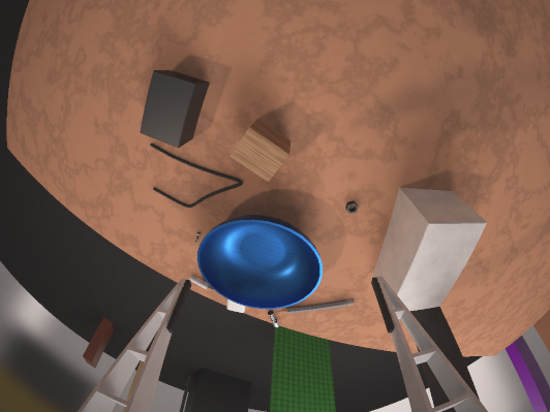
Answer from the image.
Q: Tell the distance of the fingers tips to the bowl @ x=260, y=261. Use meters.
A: ~0.201 meters.
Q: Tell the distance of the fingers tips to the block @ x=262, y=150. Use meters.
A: ~0.116 meters.
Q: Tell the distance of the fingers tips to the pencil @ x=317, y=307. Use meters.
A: ~0.274 meters.
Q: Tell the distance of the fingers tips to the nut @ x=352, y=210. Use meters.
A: ~0.175 meters.
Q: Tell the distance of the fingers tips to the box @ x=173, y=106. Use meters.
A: ~0.178 meters.
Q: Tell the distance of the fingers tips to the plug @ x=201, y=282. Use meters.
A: ~0.269 meters.
